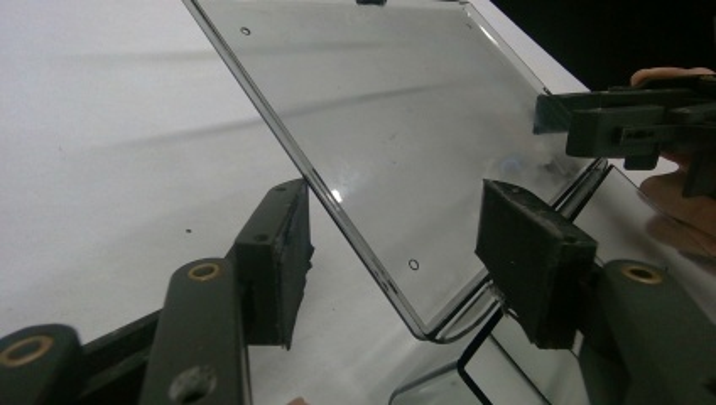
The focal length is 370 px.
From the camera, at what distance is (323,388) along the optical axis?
0.110m

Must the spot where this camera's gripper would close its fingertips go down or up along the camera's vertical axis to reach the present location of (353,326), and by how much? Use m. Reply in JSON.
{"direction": "down", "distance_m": 0.041}

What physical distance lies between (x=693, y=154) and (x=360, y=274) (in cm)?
18.7

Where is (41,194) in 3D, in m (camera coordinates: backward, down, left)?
(-0.108, -0.002, 0.094)

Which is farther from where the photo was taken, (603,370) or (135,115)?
(135,115)

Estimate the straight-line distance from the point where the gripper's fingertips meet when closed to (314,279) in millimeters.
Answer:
41

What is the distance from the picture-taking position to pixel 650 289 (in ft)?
0.200

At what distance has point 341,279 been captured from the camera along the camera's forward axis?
0.137m

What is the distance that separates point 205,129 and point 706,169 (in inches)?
9.87

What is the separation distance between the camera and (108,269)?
0.341 feet

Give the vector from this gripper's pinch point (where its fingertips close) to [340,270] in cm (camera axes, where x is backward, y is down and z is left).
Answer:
(-2.7, 2.4, 1.7)

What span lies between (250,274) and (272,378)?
5.3 centimetres

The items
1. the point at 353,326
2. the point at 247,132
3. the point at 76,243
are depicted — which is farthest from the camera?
the point at 247,132

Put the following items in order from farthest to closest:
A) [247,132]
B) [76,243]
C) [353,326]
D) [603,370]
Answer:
[247,132] → [353,326] → [76,243] → [603,370]

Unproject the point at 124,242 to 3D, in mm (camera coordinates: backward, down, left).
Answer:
(-110, 12, 71)

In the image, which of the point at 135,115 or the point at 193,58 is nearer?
the point at 135,115

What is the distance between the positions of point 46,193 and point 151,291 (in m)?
0.044

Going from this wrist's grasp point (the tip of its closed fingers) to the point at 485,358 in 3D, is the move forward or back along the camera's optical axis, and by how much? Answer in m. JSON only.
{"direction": "forward", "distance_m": 0.030}

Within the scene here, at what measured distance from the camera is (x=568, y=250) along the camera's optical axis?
0.223 ft

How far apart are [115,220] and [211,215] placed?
29mm

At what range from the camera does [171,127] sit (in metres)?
0.144

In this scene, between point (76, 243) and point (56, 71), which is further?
point (56, 71)

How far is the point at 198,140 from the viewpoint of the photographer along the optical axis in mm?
146

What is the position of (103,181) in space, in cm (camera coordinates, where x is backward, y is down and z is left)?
(-11.9, -0.7, 8.3)

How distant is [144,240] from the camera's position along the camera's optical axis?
0.113 meters

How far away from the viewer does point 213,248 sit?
0.399ft
